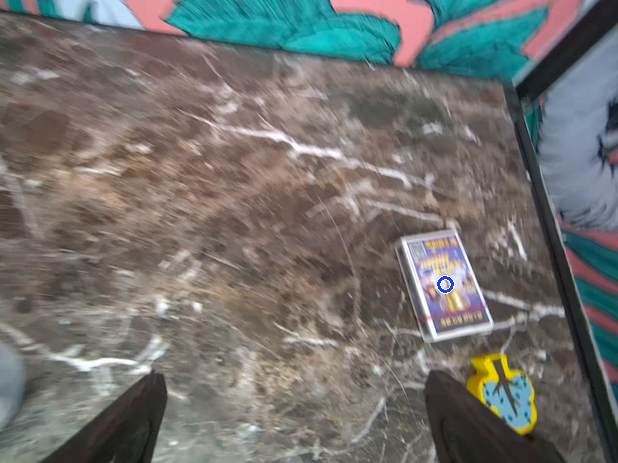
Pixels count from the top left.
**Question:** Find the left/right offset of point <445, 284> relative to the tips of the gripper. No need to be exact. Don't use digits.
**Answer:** right by fourteen centimetres

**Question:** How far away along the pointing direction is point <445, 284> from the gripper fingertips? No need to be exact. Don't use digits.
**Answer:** fourteen centimetres

